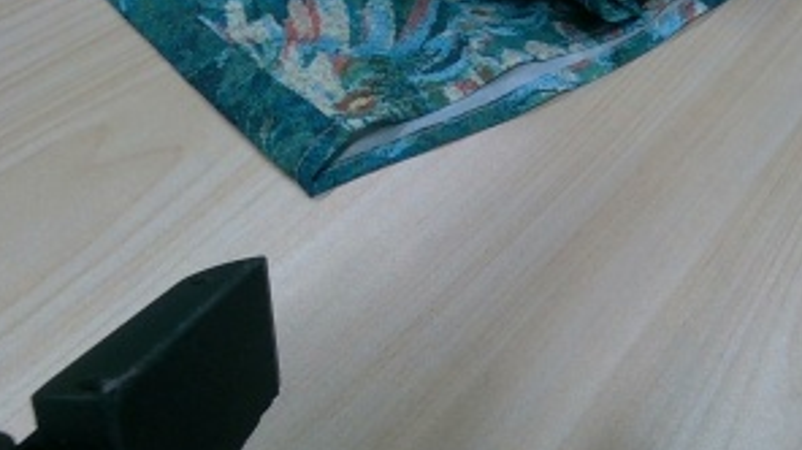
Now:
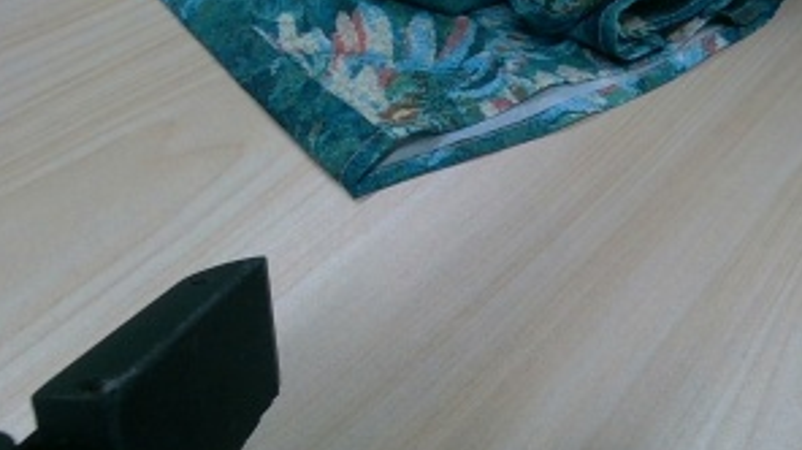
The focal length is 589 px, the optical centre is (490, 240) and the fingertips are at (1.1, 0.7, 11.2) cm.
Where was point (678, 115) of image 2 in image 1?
[653, 93]
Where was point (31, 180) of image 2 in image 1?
out of view
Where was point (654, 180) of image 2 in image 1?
[628, 164]
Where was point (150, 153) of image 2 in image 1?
[84, 160]
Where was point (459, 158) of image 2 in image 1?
[421, 148]
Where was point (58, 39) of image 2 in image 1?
out of view
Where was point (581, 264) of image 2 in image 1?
[547, 261]
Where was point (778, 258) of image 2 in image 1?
[759, 249]
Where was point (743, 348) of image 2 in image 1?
[719, 349]
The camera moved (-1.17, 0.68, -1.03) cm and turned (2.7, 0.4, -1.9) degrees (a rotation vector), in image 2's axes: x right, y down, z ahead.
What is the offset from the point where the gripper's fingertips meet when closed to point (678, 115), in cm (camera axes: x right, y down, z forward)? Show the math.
In image 1: (653, 93)
Lens distortion: small
Without the rotation = (653, 93) rotated by (-2.7, -0.4, 1.9) degrees = (651, 128)
Parallax in x = 651 − 678 = -27 px
Pixels from centre = 651 − 490 = 161 px
Depth = (focal length × move right − pixels from centre × move ahead) / parallax = (589 × (-1.17) − 161 × (-1.03)) / (-27) = (-689.13 − (-165.83)) / (-27) = -523.3 / (-27) = 19.4 cm
Right of the camera = (x − centre x) × depth / focal length = (678 − 490) × 19.4 / 589 = 6.2 cm
Down from the camera = (y − centre y) × depth / focal length = (115 − 240) × 19.4 / 589 = -4.1 cm
From the fingertips = (right, down, depth) − fingertips = (6.2, -4.1, 19.4) − (1.1, 0.7, 11.2) = (5.1, -4.8, 8.2) cm
Between the fingers? no
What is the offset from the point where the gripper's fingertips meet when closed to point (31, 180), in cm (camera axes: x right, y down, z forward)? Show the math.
In image 1: out of view, so can't triangulate
Depth by eye ≈ 16.2 cm
Right of the camera ≈ -12.8 cm
Down from the camera ≈ -1.7 cm
From the fingertips = (right, down, depth) − fingertips = (-12.8, -1.7, 16.2) − (1.1, 0.7, 11.2) = (-13.9, -2.4, 5.0) cm
Between the fingers? no
